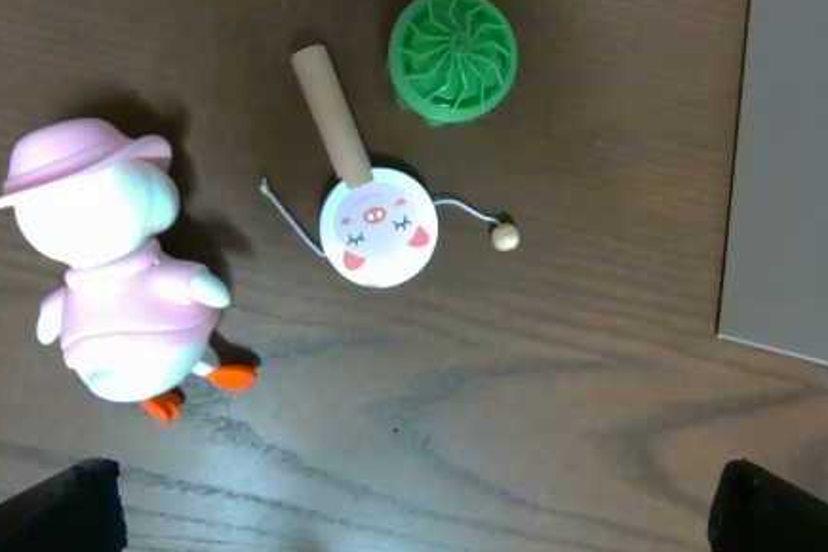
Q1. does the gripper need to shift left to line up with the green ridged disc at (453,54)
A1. no

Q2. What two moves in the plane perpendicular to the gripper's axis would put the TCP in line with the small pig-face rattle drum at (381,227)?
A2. left: 0.4 in; down: 0.9 in

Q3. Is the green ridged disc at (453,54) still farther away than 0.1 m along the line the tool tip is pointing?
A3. yes

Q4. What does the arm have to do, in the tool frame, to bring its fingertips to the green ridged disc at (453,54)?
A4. right: 0.7 in; up: 1.7 in; forward: 7.2 in

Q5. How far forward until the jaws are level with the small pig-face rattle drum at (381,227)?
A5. about 6.7 in

